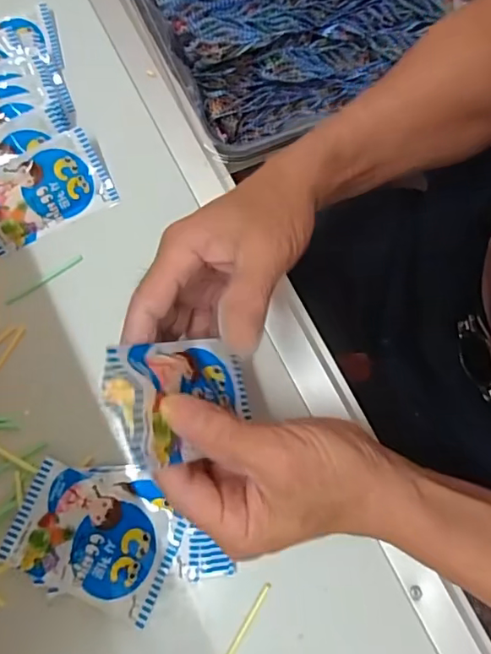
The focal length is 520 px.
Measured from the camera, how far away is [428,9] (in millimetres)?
493

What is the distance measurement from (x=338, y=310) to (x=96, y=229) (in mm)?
266

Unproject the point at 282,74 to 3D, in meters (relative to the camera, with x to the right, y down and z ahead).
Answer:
(0.037, -0.252, 0.494)

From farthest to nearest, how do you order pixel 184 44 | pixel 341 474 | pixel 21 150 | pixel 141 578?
pixel 184 44 > pixel 21 150 > pixel 141 578 > pixel 341 474

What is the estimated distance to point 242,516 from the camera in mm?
268

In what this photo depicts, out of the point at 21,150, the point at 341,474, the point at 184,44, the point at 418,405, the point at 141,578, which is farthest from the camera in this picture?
the point at 184,44

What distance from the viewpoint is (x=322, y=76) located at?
496 millimetres

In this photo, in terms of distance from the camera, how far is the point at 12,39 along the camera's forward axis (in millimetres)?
412

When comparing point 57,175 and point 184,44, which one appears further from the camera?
point 184,44

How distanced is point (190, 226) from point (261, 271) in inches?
1.99

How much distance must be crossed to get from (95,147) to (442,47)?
0.869ft

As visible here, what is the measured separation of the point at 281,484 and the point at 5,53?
406 millimetres

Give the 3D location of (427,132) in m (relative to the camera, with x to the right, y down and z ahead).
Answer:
(0.119, -0.127, 0.329)

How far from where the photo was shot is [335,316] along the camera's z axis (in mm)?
549

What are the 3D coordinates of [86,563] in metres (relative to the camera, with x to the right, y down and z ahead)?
(-0.101, 0.149, 0.348)

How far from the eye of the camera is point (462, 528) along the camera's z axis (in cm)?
27.9

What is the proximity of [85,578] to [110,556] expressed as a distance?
19 millimetres

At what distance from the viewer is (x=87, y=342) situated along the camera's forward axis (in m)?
0.38

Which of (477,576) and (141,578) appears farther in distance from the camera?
(141,578)

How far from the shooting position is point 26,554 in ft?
1.13

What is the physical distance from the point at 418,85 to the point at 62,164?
0.871 feet

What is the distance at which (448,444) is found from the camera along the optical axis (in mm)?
406
